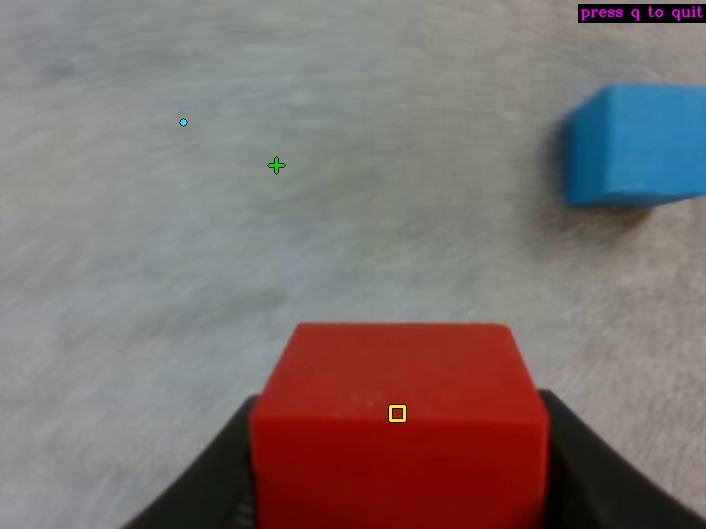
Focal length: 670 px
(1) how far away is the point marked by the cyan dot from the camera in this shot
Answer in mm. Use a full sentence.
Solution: The image puts the point marked by the cyan dot at a depth of 269 millimetres.
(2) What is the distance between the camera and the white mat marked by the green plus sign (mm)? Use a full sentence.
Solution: The distance between the lens and the white mat marked by the green plus sign is 272 millimetres.
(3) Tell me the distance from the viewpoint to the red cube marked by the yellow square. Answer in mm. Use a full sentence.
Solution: From the lens, the red cube marked by the yellow square is about 93 millimetres away.
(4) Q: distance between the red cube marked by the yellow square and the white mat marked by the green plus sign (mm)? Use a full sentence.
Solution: The straight-line distance between the red cube marked by the yellow square and the white mat marked by the green plus sign is 194 millimetres.
